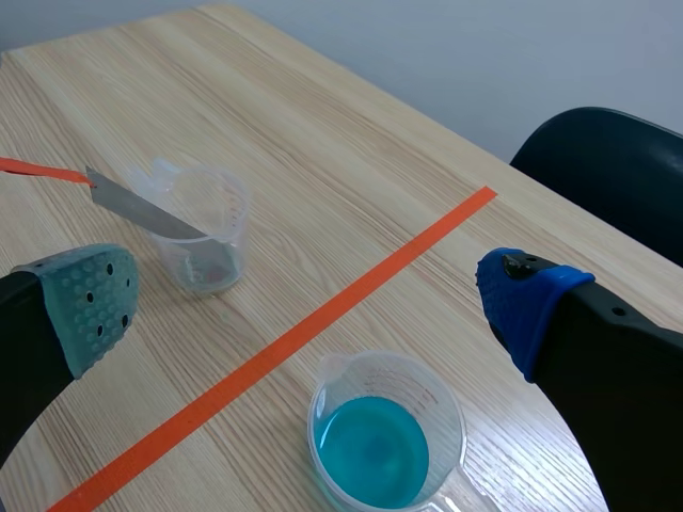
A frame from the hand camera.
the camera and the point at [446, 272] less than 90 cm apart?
Yes

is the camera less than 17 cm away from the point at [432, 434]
No

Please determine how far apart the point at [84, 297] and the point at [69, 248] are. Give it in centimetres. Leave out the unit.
38.4

